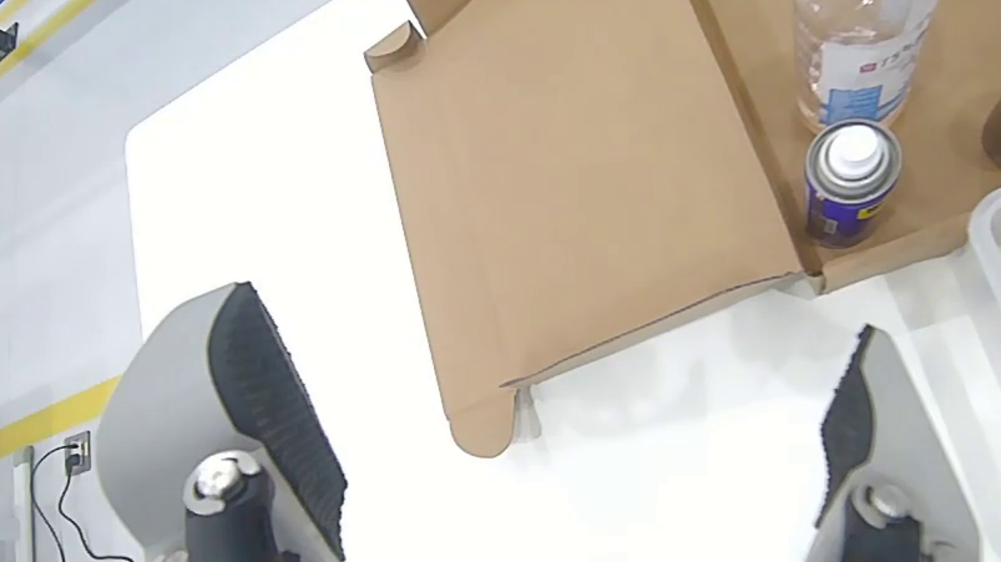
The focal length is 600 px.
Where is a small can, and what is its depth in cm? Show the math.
Location: (853, 165)
Edges: (805, 183), (895, 183)
Size in pixels = 895 - 805 = 90 px
Real size ≈ 4.1 cm
Depth = focal length * real size / size in pixels = 600 * 4.1 / 90 = 27.3 cm
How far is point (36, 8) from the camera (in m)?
2.263
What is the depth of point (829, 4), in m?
0.262
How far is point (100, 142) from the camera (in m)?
1.902
